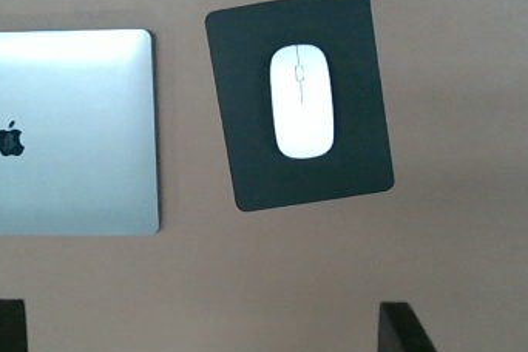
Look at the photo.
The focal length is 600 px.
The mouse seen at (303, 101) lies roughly 42.8 centimeters from the fingertips.
